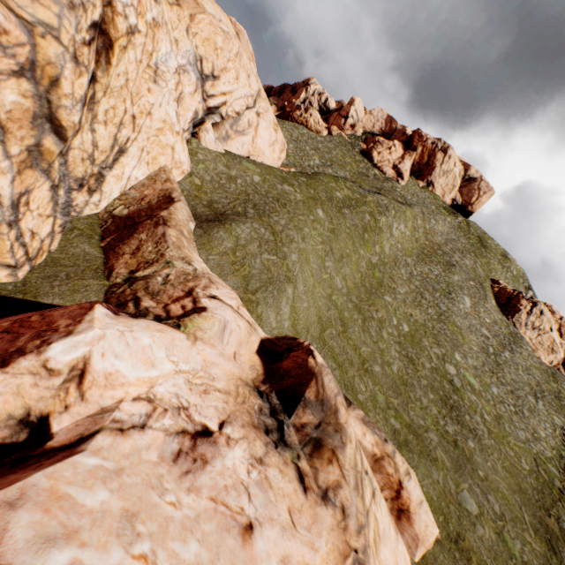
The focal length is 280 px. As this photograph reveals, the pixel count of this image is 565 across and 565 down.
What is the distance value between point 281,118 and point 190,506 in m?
67.7

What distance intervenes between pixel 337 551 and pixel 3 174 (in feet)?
51.3

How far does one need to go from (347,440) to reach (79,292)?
1293 cm

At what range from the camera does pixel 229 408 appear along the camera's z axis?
10.3 metres

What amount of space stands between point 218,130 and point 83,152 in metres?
16.4

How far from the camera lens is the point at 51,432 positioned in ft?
21.8

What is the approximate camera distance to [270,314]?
17156mm

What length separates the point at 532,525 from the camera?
1792 centimetres

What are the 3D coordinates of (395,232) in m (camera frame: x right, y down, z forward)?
(16.02, -7.05, 39.91)

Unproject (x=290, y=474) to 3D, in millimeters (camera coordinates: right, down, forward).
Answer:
(256, 6558, 9648)

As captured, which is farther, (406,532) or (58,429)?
(406,532)

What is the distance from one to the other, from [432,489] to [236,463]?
1427 centimetres

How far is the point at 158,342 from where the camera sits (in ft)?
31.4

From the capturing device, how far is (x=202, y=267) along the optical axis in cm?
1552

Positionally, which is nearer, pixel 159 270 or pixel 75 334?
pixel 75 334

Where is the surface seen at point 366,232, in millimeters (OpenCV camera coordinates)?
(9988, -5909, 33469)

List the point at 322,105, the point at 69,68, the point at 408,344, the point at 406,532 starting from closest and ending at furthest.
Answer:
the point at 69,68 < the point at 406,532 < the point at 408,344 < the point at 322,105

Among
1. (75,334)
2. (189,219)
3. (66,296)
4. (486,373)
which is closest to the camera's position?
(75,334)

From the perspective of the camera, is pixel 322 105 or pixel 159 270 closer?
pixel 159 270

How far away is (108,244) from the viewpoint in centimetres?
1419

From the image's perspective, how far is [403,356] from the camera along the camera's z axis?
25.4 meters

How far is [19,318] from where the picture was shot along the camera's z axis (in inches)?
338

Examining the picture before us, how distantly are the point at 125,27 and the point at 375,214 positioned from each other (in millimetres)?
31581
